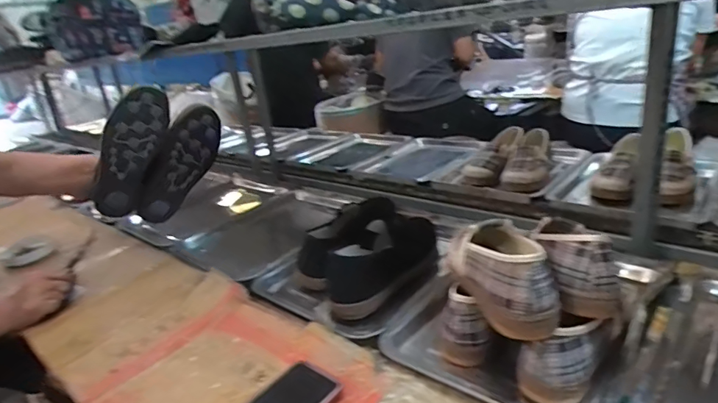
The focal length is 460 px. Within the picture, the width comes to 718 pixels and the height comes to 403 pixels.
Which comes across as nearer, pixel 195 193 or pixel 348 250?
pixel 348 250

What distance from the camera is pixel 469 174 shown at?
1102 mm

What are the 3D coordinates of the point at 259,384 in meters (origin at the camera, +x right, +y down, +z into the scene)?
(-0.119, 0.219, 0.552)

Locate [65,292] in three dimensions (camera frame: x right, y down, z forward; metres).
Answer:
(-0.507, 0.157, 0.795)

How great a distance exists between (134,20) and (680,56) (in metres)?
1.76

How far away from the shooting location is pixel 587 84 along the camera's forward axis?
1600 mm

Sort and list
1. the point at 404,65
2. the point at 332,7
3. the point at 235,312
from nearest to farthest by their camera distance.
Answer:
the point at 235,312 → the point at 332,7 → the point at 404,65

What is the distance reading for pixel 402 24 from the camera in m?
0.59

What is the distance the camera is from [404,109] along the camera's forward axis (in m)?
2.18

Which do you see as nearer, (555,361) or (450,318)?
(555,361)

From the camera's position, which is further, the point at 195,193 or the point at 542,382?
the point at 195,193

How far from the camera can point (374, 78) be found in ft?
8.73

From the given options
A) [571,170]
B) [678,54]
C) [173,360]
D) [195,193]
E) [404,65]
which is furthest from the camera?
[404,65]

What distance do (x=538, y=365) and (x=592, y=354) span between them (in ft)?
0.20

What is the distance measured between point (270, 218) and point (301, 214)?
8.9cm

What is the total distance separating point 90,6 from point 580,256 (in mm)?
1635

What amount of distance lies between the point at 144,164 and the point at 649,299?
83.4cm

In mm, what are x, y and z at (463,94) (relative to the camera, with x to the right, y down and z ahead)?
(465, -478, 2058)

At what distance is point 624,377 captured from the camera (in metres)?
0.46

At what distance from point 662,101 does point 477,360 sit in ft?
1.46

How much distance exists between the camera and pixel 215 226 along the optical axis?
1.02 meters

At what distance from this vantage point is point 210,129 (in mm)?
899

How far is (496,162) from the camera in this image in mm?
1070
